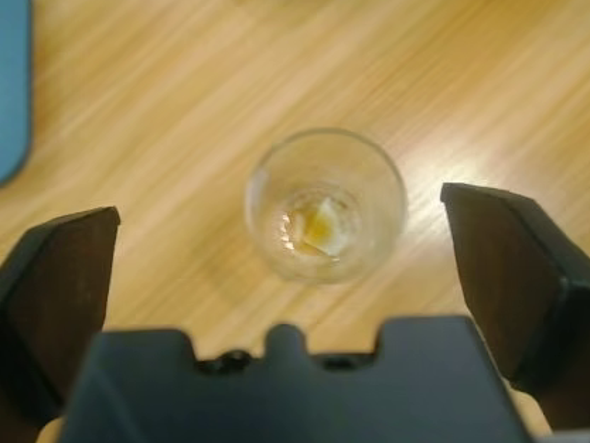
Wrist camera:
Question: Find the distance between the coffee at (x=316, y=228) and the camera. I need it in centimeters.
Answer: 26.4 cm.

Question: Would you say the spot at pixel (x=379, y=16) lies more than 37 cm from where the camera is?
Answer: No.

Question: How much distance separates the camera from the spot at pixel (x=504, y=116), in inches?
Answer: 10.8 in.

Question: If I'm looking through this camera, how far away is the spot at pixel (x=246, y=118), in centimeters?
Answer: 27.7 cm.

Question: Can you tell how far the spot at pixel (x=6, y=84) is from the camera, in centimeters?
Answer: 28.1 cm.

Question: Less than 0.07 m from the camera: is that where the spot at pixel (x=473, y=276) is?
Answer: No.

